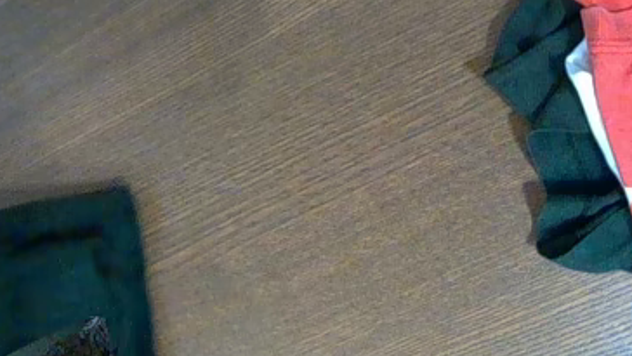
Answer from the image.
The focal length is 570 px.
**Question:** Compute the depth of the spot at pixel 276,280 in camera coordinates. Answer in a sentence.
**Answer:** The camera is separated from the spot at pixel 276,280 by 33.7 cm.

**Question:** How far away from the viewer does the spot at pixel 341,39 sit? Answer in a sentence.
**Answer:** The depth at the spot at pixel 341,39 is 32.8 cm.

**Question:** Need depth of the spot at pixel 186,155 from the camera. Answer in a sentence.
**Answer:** The distance from the camera to the spot at pixel 186,155 is 35.5 cm.

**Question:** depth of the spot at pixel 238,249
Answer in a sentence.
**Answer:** In camera coordinates, the spot at pixel 238,249 has a depth of 34.4 cm.

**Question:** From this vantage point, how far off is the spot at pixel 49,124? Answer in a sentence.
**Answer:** In this image, the depth of the spot at pixel 49,124 is roughly 38.5 cm.

